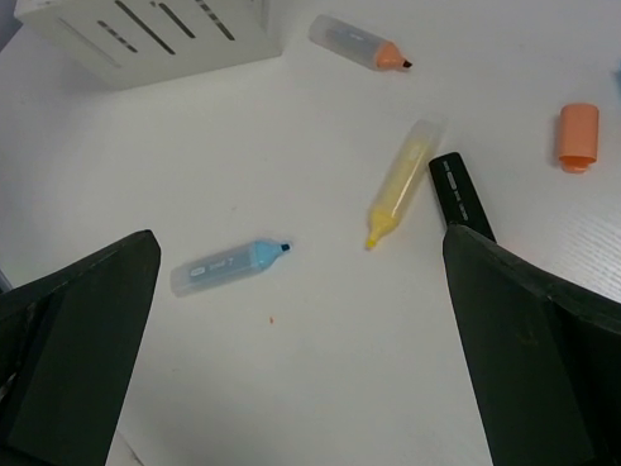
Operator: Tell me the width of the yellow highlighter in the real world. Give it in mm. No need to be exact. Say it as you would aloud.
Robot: Twenty-three millimetres
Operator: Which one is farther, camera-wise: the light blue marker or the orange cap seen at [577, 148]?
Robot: The light blue marker
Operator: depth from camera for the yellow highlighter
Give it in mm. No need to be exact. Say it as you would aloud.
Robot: Three hundred sixty-four millimetres
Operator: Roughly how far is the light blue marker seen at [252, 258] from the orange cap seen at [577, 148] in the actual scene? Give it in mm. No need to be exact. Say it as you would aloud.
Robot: Two hundred forty millimetres
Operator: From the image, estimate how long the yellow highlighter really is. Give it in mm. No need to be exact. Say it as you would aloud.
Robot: One hundred seven millimetres
